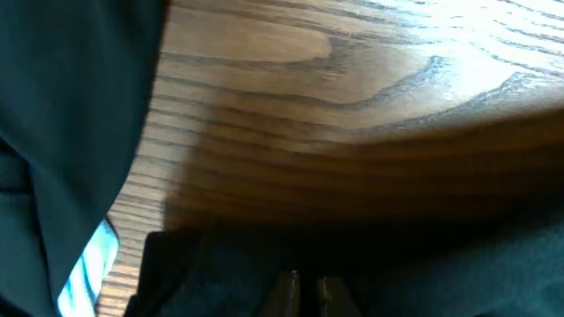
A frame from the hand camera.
1. Could you check which is nearer to the camera, the surface at (79, 304) or the surface at (431, 184)?
surface at (431, 184)
2. How far off is the surface at (327, 135) from whoever took this picture? I need it in m. A rough figure will do. Leave out the unit.
0.17
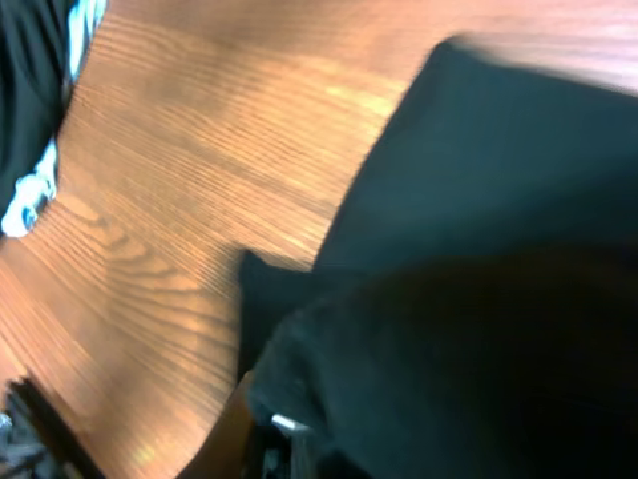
3. Could you check which is nearer to the camera, the surface at (501, 245) or the surface at (104, 419)?
surface at (501, 245)
4. How far off is the surface at (592, 221) from whoever took this picture? I need it in m. A rough figure will do. Leave out the unit.
0.18
